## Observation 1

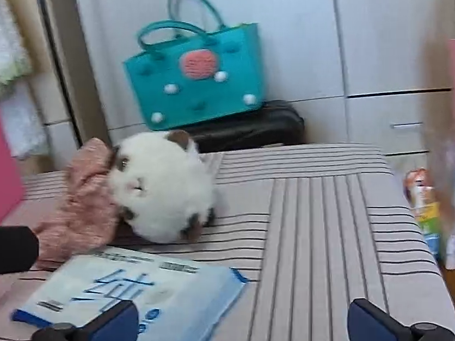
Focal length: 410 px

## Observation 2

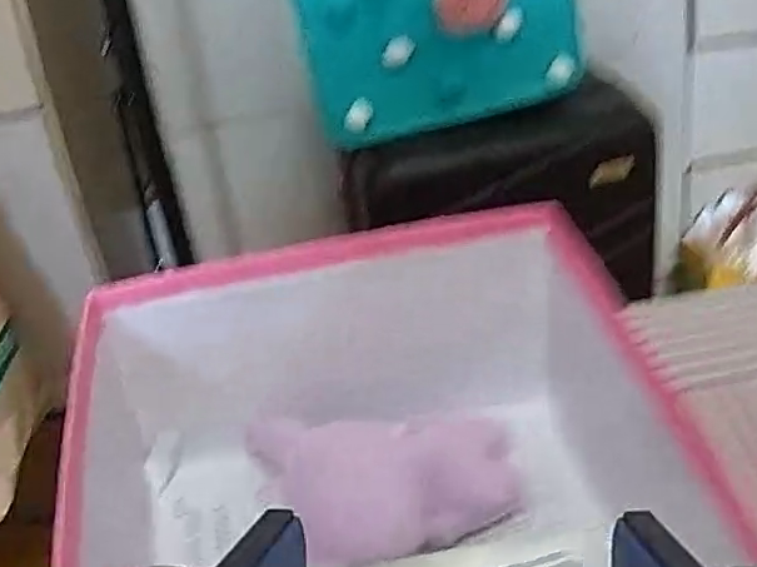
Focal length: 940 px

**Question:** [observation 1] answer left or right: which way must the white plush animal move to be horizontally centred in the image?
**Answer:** right

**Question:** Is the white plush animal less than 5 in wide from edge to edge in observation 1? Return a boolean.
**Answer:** true

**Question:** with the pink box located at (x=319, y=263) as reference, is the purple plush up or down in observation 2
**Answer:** down

